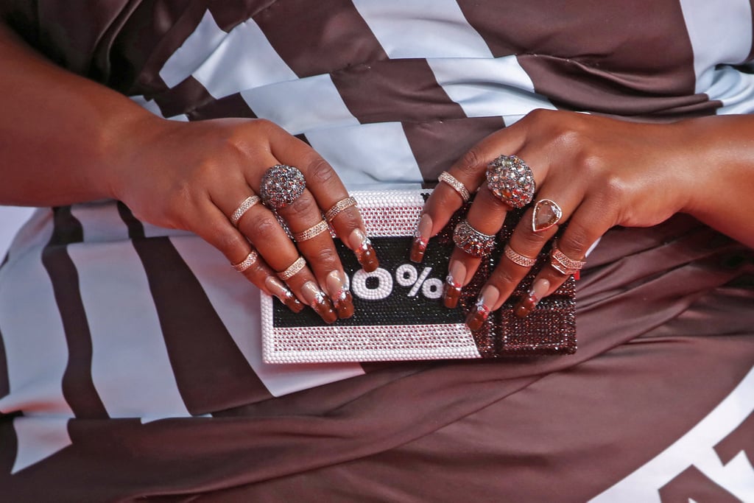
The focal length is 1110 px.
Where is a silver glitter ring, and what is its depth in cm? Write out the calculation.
Position in the image: (510, 181)
Opposite edges: (495, 159), (528, 203)
Size in the image = √((528 − 495)² + (203 − 159)²) = 55 px
Physical size ≈ 3.3 cm
Distance from the camera = focal length × physical size ÷ size in the image = 1110 × 3.3 ÷ 55 = 66.6 cm
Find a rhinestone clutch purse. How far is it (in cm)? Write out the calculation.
Position in the image: (417, 301)
Opposite edges: (261, 303), (573, 301)
Size in the image = √((573 − 261)² + (303 − 301)²) = 312 px
Physical size ≈ 19.9 cm
Distance from the camera = focal length × physical size ÷ size in the image = 1110 × 19.9 ÷ 312 = 70.8 cm
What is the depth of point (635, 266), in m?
0.752
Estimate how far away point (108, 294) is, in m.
0.783
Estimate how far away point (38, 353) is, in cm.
79.3
